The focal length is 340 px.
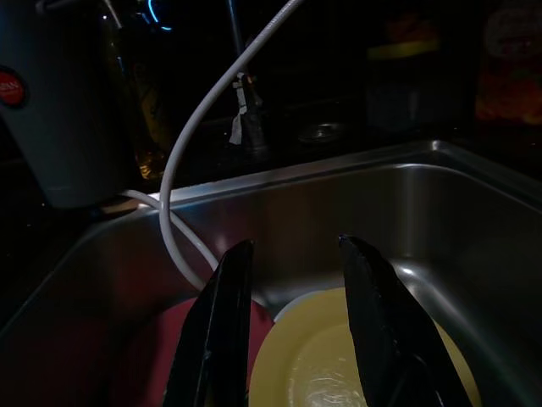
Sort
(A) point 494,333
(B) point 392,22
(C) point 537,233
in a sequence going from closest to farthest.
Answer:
1. (C) point 537,233
2. (A) point 494,333
3. (B) point 392,22

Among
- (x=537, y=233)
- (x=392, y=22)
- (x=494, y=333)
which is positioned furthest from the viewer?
(x=392, y=22)

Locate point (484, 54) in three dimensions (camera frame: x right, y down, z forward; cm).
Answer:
(27.7, -18.7, 43.9)

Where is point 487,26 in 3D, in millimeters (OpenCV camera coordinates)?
(272, -217, 427)

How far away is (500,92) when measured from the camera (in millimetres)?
442

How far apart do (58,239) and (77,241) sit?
0.80 inches

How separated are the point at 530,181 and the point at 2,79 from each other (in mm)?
565

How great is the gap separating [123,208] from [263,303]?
24.0cm

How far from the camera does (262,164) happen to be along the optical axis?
49.3cm

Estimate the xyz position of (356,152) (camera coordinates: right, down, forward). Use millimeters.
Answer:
(124, -68, 496)

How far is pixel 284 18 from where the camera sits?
0.370 meters

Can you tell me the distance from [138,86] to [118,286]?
263 mm

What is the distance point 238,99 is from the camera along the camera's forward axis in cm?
48.7

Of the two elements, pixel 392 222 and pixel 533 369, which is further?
pixel 392 222

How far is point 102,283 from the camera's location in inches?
17.07

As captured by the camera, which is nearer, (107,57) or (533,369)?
(533,369)

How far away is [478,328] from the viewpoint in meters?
0.400

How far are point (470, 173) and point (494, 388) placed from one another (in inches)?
9.21

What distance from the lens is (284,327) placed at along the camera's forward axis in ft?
1.263

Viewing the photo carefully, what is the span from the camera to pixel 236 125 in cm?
48.4

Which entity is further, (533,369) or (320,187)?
(320,187)

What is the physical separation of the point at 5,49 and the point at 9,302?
26.0 cm

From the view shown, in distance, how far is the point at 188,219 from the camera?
475mm
